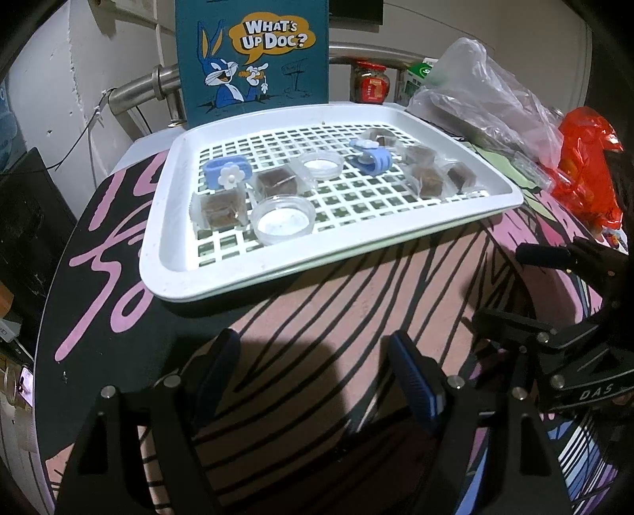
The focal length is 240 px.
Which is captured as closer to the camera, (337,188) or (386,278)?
(386,278)

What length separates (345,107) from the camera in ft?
0.961

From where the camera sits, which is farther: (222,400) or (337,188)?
(337,188)

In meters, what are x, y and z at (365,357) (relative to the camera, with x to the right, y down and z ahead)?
(0.027, 0.047, 0.118)

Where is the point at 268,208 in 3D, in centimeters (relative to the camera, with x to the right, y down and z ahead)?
(-3.2, -4.2, 16.5)

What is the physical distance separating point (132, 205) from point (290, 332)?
0.741ft

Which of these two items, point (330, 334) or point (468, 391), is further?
point (330, 334)

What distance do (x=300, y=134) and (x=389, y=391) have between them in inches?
11.17

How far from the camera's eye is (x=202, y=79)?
286 millimetres

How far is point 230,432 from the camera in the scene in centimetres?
9.2

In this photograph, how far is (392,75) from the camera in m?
0.471

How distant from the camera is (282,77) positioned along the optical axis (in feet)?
1.091

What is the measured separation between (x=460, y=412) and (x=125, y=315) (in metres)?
0.189

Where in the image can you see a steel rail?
[139,85]

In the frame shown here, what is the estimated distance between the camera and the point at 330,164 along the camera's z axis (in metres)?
0.215

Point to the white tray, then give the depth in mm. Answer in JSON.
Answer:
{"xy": [277, 273], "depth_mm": 111}

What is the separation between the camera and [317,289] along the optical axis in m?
0.144

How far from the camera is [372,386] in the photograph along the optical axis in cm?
10.8

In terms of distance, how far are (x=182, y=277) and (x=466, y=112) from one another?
0.490 m
